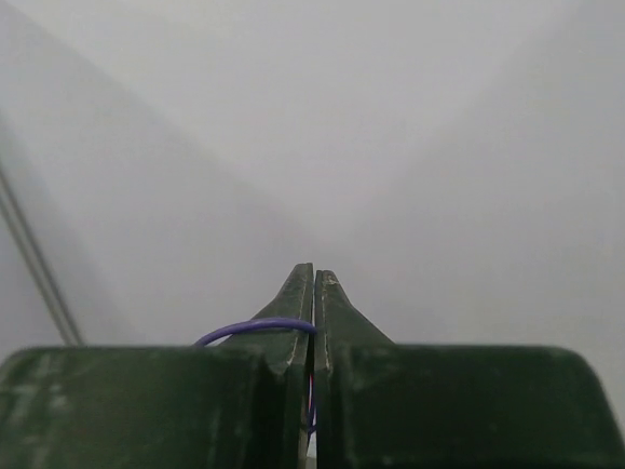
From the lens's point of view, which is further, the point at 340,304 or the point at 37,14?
the point at 37,14

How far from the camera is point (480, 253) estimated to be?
1.562ft

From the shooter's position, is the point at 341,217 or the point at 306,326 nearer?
the point at 306,326

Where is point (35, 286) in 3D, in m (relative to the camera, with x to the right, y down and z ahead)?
(-0.562, 0.106, 0.862)

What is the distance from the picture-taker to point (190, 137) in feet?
1.899

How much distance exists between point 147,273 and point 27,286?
0.300 m

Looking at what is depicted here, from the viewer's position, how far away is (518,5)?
1.201ft

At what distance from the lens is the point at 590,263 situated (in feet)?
1.411

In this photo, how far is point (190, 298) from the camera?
727mm

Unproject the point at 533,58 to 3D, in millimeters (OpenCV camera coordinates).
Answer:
(203, -161, 377)

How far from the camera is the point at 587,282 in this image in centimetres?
44.0

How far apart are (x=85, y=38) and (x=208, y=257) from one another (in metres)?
0.352

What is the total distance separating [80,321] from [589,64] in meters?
0.985

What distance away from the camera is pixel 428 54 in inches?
16.26

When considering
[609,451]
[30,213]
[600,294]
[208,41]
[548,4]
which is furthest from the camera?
[30,213]

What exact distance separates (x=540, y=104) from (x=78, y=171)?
26.83 inches

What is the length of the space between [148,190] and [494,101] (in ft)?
1.651

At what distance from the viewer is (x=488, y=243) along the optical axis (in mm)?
467

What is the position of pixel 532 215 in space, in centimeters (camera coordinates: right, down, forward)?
(23.0, -2.0, 43.5)

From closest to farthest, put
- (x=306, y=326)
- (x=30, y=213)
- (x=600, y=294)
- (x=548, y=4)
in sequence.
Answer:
(x=306, y=326) → (x=548, y=4) → (x=600, y=294) → (x=30, y=213)

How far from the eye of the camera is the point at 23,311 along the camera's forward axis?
2.772 ft

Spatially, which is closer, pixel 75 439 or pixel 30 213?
pixel 75 439

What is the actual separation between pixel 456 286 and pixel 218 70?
1.285 ft
